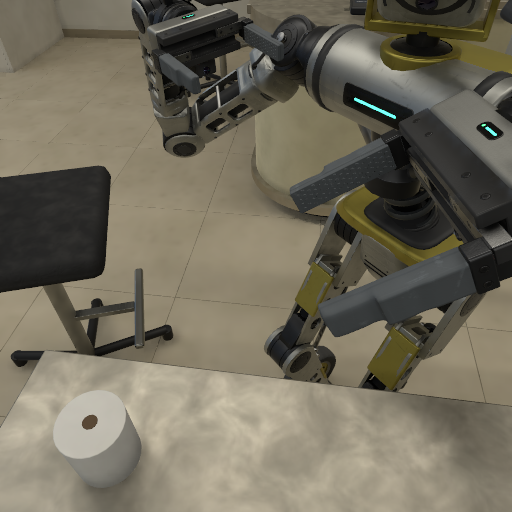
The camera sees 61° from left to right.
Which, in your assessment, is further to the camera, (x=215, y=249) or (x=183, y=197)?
(x=183, y=197)

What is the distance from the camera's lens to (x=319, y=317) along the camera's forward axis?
41.77 inches

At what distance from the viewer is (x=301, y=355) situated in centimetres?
107.7

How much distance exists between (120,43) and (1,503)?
4585 mm

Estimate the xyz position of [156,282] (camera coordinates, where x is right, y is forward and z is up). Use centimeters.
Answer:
(-44.3, 193.2, -11.8)

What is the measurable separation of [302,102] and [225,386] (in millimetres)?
1534

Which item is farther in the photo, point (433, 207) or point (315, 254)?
point (315, 254)

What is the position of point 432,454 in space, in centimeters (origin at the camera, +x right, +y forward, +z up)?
(19.8, 48.7, -22.3)

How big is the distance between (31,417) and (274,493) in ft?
1.002

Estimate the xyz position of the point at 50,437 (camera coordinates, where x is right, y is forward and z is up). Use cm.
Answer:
(-24.1, 50.9, -21.3)

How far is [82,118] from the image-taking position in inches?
122.15

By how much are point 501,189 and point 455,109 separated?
83 mm

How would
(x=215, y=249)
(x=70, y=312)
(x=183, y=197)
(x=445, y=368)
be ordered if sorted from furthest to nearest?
(x=183, y=197) → (x=215, y=249) → (x=445, y=368) → (x=70, y=312)

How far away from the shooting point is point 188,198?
7.816 ft

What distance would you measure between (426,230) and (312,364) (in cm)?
51.5

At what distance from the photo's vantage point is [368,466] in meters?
0.479

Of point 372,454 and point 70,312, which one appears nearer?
point 372,454

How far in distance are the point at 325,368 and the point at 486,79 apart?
3.821ft

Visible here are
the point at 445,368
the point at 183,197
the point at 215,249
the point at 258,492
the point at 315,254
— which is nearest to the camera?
the point at 258,492

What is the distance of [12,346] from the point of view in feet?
5.574

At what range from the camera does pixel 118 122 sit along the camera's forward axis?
9.999ft

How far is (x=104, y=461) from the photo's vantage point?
16.89 inches

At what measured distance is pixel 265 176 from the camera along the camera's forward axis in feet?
7.458
